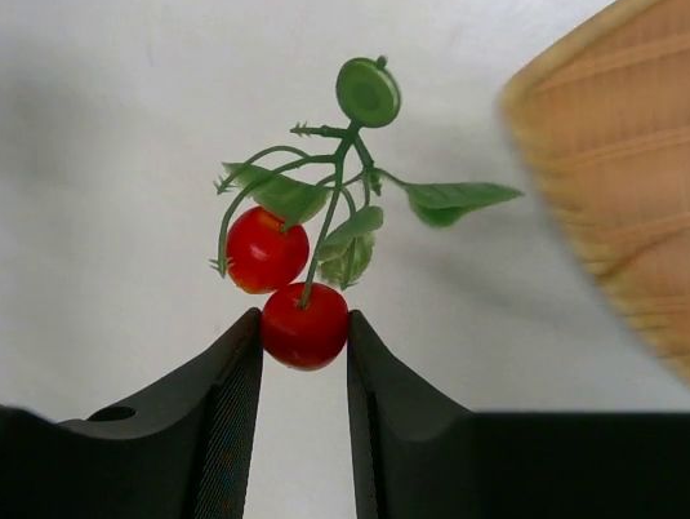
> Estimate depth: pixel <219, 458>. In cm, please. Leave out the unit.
8.0
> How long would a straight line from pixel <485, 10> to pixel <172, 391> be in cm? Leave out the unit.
24.7
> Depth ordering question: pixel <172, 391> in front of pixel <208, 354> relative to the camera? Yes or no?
yes
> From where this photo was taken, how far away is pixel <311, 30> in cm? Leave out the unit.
29.2
